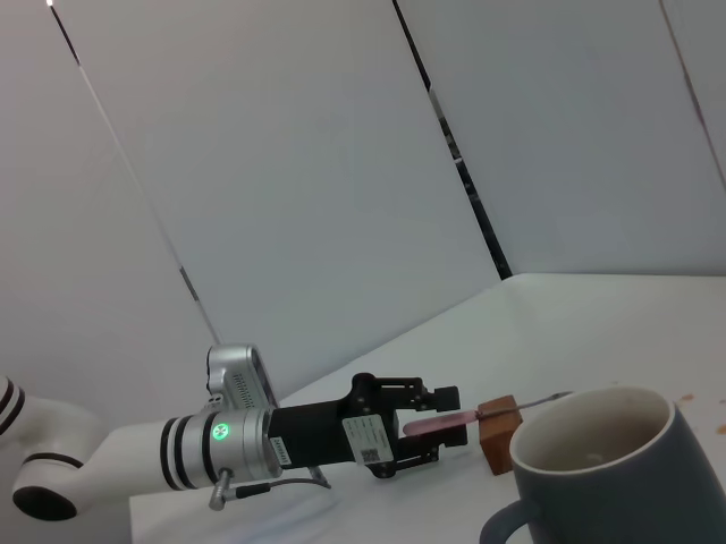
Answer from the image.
Q1. Point to the pink handle, then give the depth in m. Write "None" for anything that's not in the picture.
A1. column 437, row 425, 0.530 metres

Q2. What's the camera depth reading for pixel column 329, row 388?
A2. roughly 0.849 metres

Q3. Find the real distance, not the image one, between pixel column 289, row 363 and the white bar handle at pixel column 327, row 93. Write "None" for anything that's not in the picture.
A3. None

